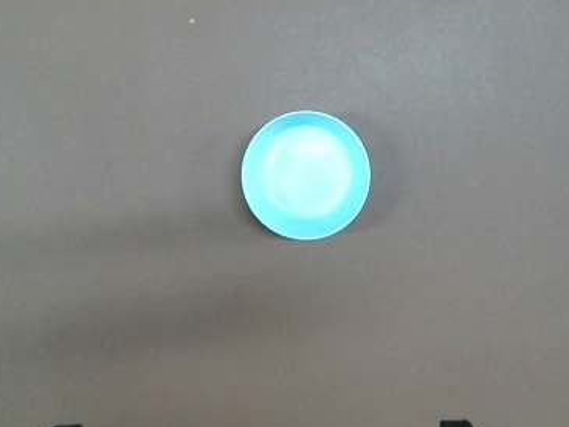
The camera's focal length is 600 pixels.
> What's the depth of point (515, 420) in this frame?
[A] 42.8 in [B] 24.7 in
[B] 24.7 in
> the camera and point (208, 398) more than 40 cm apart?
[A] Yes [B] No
[A] Yes
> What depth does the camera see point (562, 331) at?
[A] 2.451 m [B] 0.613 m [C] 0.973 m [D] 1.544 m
[B] 0.613 m
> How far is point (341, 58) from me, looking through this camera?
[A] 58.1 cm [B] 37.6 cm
[A] 58.1 cm
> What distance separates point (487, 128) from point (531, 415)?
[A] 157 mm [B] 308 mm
[B] 308 mm
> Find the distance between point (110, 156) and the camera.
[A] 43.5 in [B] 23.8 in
[B] 23.8 in
